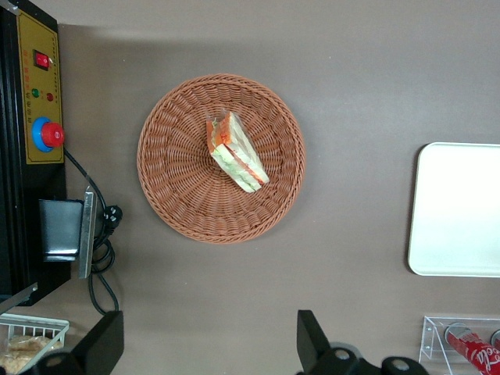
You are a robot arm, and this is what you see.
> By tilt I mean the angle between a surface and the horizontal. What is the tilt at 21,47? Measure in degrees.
85
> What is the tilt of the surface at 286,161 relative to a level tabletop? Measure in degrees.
53
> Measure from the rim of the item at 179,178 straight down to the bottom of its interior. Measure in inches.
1.6
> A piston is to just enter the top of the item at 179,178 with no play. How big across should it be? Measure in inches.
10.8
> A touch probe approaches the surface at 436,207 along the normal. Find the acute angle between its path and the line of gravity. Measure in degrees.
1
